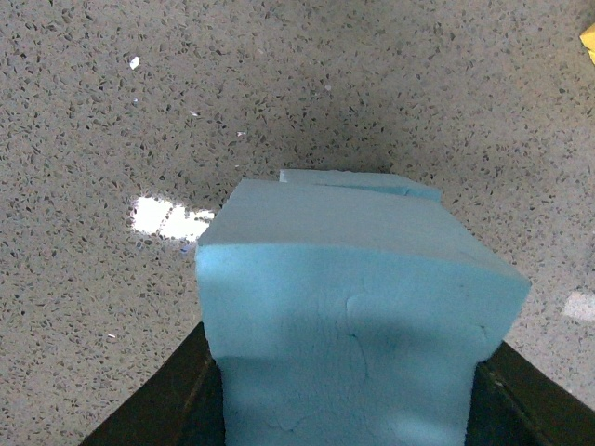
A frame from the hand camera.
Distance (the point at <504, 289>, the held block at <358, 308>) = 27 millimeters.
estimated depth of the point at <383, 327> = 68 millimeters.
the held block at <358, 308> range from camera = 67 millimeters.
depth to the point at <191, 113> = 178 millimeters.
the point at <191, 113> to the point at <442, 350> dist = 155 millimeters.
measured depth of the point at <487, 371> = 69 millimeters.
